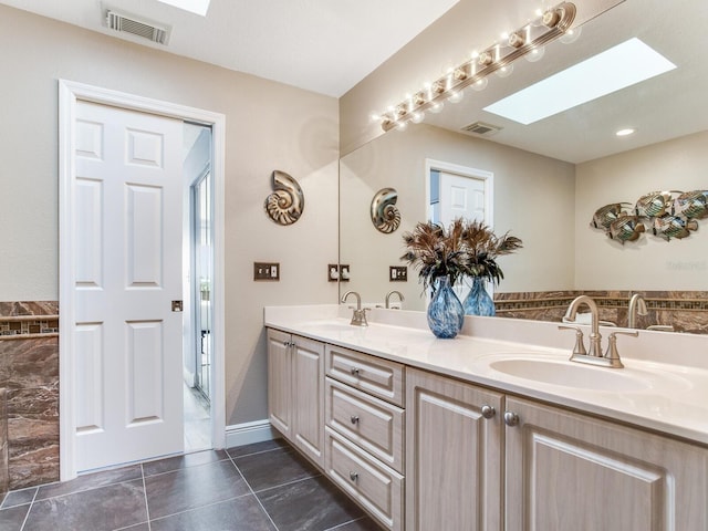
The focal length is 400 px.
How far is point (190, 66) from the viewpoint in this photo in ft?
7.96

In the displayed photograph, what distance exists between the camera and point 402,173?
2426 mm

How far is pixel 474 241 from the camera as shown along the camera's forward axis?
73.9 inches

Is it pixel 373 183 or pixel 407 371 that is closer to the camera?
pixel 407 371

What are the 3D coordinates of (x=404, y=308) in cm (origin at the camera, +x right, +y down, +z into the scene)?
(30, 25, 235)

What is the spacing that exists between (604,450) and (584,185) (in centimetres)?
100

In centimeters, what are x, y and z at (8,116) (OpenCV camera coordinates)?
(-172, -74, 197)

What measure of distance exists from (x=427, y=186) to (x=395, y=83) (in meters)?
0.73

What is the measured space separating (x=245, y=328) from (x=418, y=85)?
5.95ft

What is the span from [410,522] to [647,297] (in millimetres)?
1102

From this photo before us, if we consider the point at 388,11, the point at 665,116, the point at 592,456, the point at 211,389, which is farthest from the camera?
the point at 211,389

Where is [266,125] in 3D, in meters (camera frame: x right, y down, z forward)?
(-0.59, -0.94, 2.67)

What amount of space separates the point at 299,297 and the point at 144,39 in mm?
1769

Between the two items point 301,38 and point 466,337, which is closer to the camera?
point 466,337

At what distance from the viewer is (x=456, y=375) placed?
1198 millimetres

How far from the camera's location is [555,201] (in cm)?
161

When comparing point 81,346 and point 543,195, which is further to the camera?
point 81,346

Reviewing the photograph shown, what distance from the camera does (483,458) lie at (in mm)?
1113

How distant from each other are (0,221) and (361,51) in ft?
6.96

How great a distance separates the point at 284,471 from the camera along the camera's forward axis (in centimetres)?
218

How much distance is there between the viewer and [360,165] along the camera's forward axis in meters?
2.74

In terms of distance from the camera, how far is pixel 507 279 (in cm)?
179

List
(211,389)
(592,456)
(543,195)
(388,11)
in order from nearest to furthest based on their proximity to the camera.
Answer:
(592,456) < (543,195) < (388,11) < (211,389)
